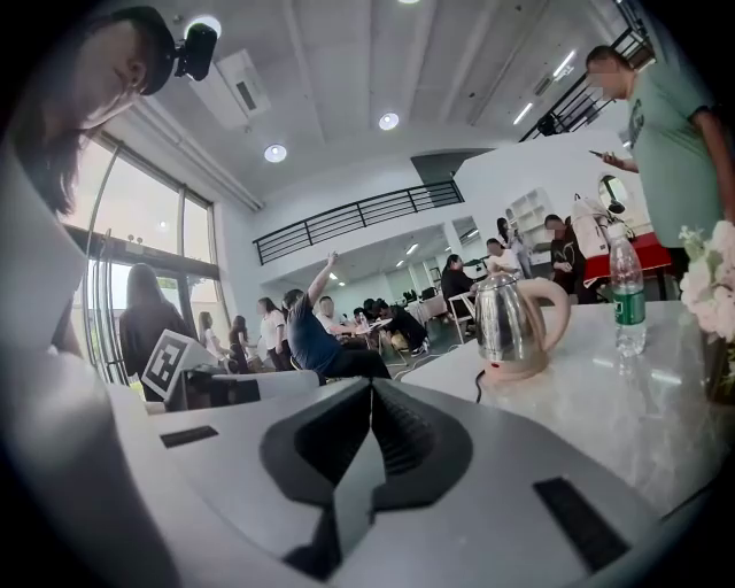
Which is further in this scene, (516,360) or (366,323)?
(366,323)

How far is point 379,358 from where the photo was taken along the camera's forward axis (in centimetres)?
145.3

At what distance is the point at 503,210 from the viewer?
2981mm

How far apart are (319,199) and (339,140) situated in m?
1.65

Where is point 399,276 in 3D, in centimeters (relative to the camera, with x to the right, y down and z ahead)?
(86.5, -58.1, 545.0)

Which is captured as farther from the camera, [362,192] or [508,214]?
[362,192]

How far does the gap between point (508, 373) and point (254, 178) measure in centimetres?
580.7

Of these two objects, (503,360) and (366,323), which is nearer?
(503,360)

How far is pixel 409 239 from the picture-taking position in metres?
4.67

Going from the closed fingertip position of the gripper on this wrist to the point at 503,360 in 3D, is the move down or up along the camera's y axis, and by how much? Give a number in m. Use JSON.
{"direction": "down", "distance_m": 0.080}

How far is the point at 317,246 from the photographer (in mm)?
4296

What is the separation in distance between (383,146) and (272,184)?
3.31 m

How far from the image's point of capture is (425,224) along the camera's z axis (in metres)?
4.30

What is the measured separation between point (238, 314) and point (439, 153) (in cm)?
709.7

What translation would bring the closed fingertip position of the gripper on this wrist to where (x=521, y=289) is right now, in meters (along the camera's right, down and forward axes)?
(0.294, -0.062, 0.165)

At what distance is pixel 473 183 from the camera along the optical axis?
139.15 inches

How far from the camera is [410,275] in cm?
545.2

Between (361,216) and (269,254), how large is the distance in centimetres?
268.3

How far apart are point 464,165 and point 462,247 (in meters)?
2.20

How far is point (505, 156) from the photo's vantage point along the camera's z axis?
7.796 ft

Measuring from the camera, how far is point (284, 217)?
4263 mm

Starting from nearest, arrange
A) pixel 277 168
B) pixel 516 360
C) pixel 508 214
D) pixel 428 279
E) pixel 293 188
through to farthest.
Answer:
pixel 516 360
pixel 508 214
pixel 277 168
pixel 293 188
pixel 428 279

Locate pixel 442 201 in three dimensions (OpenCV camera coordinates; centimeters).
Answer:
(199.0, -261.5, 434.4)

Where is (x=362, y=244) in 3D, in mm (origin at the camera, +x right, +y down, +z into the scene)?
(-242, -1282, 4302)

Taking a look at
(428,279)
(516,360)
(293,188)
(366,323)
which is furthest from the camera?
(428,279)

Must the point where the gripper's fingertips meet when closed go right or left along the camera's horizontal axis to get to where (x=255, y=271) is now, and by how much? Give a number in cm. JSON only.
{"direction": "left", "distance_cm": 305.9}

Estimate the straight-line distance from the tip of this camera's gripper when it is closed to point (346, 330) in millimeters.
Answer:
2138
